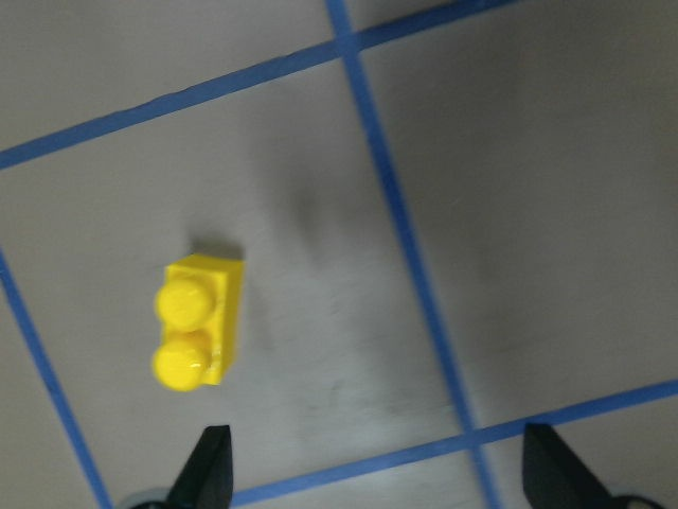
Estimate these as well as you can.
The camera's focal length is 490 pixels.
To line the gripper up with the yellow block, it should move 83 mm left and 29 mm up.
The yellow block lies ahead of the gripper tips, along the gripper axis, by 81 mm.
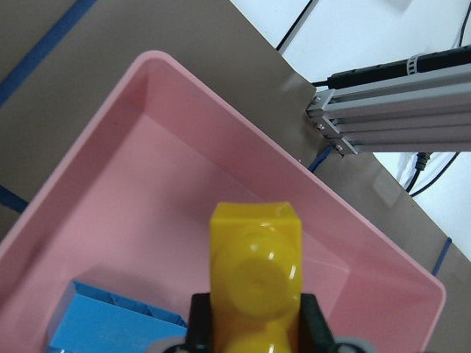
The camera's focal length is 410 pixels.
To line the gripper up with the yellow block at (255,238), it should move 3 mm left and 37 mm up.
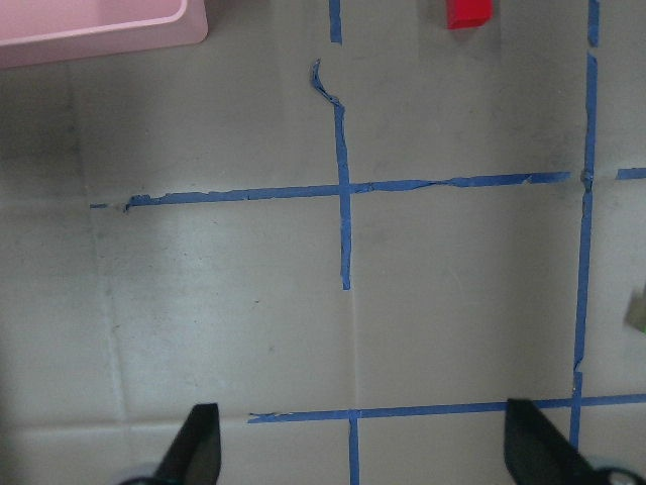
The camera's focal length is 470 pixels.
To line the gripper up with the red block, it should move 111 mm right and 222 mm up.
